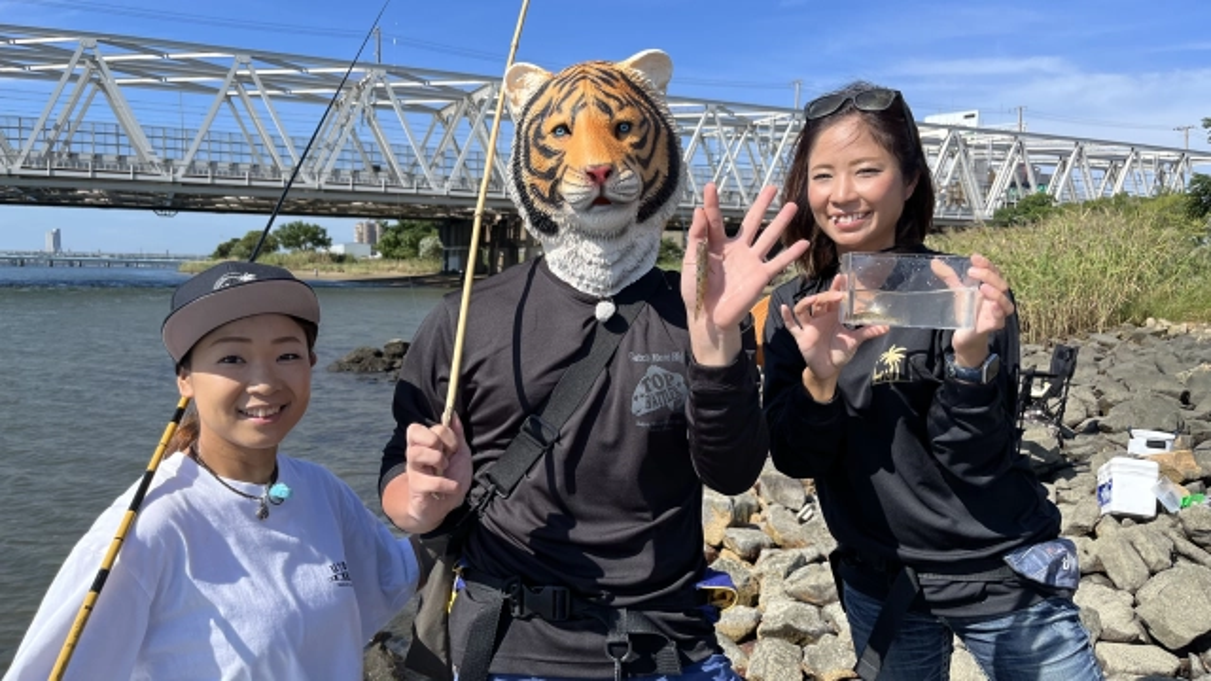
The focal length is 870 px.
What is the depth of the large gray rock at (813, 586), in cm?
502.7
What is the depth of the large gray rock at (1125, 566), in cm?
454.7
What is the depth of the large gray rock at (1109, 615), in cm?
417.6
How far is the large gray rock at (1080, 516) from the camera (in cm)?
520.7
